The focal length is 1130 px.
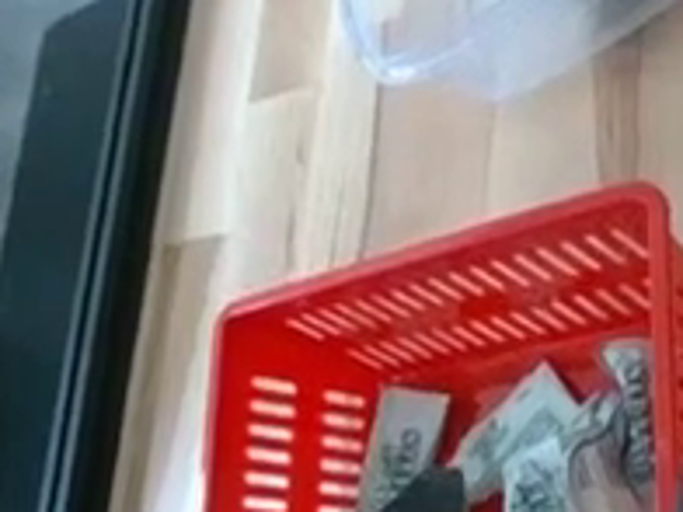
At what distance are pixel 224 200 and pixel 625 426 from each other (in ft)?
0.730

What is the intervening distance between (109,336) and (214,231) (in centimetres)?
6.1

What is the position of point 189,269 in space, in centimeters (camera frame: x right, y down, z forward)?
(-5.8, 0.6, 45.5)

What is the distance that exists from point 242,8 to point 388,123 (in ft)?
0.387

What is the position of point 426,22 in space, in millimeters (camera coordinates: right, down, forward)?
(30, -79, 391)

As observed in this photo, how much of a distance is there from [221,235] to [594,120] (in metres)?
0.172

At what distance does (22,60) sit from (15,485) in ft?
3.234

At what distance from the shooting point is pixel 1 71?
2.655 metres

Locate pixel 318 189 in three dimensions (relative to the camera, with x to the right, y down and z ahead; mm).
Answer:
(-7, -23, 409)

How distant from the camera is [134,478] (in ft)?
1.455

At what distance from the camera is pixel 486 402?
1.049ft

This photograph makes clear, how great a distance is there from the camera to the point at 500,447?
0.988 feet

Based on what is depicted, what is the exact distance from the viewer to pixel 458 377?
0.331m

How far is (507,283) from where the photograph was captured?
28.4 centimetres

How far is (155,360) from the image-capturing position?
1.493 feet

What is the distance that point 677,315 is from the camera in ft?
0.752

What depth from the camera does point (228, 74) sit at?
1.551ft

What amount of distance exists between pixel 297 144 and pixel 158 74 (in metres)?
0.103
